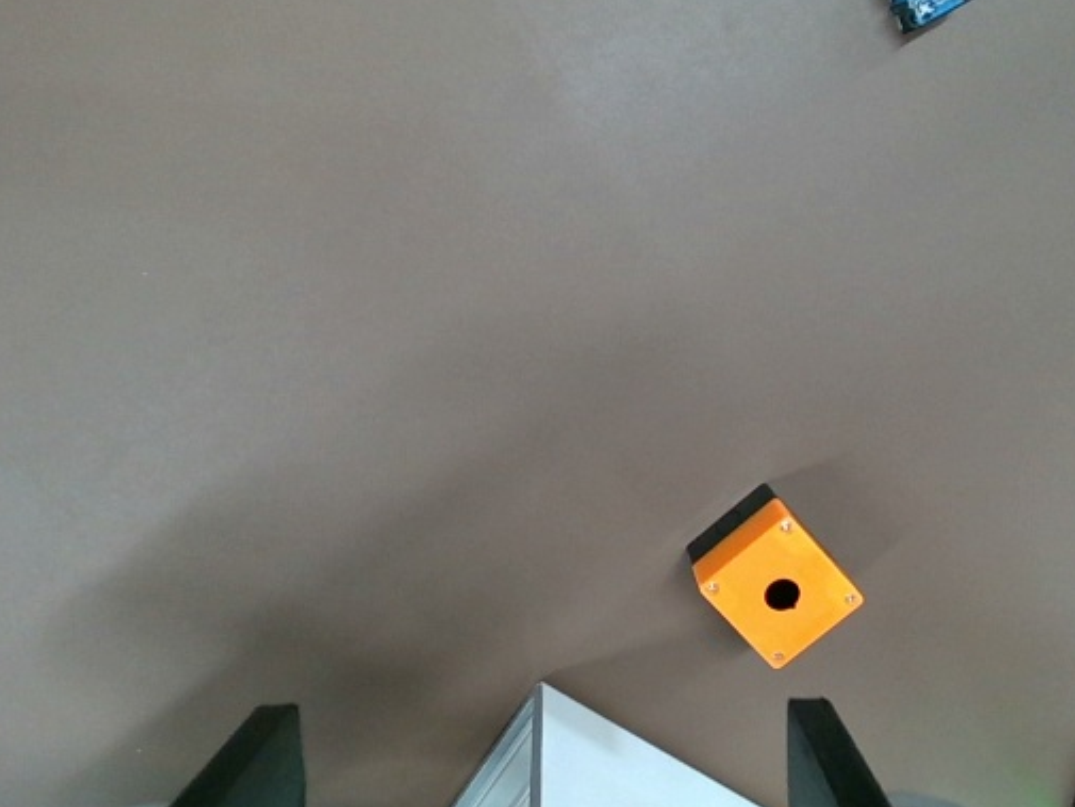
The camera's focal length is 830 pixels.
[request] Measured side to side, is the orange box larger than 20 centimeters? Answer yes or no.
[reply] No.
